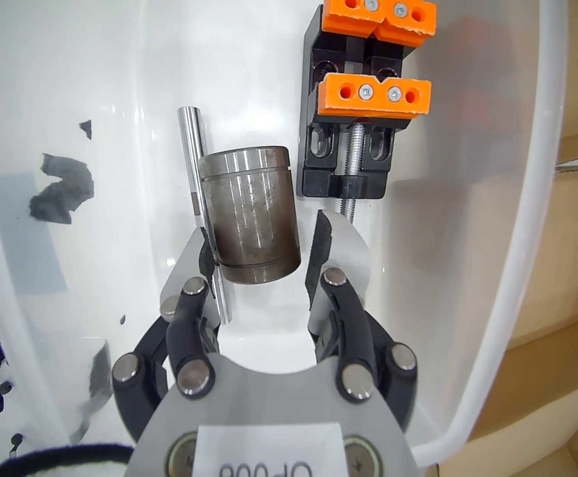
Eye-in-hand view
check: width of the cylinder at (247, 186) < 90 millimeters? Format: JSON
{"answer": true}
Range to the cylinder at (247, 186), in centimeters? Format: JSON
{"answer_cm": 11.5}
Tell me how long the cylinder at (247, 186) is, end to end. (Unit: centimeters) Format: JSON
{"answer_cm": 7.4}
